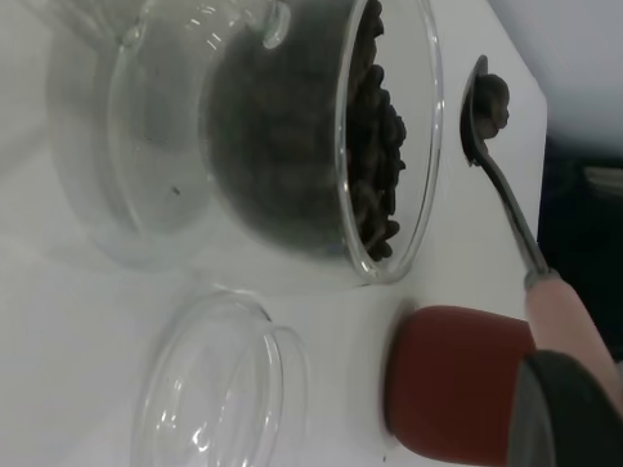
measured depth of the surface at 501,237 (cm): 77
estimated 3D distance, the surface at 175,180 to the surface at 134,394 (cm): 7
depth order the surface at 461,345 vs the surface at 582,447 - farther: surface at 461,345
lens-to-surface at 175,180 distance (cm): 27
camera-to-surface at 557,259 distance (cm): 117
